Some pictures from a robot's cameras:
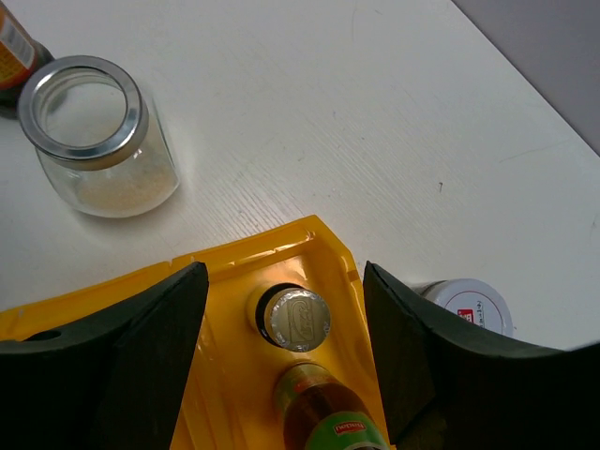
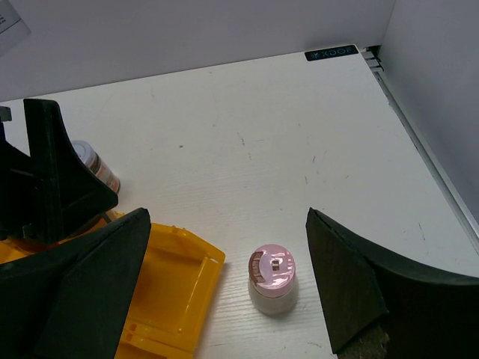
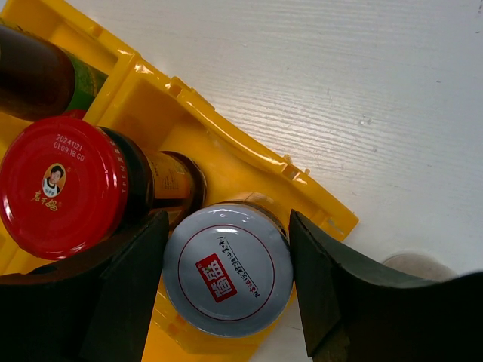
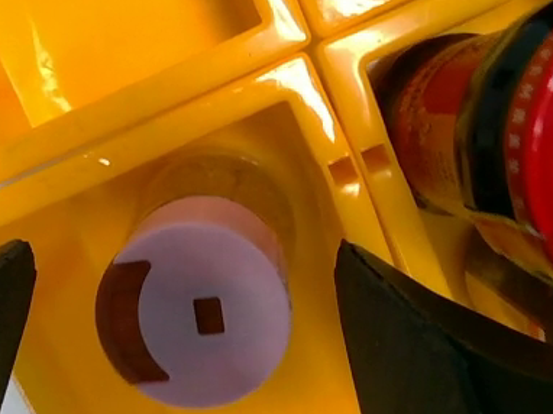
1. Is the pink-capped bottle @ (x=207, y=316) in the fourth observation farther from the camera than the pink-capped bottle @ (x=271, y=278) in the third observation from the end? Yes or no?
no
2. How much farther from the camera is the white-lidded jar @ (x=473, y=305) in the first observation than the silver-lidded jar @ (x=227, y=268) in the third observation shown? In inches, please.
4.6 inches
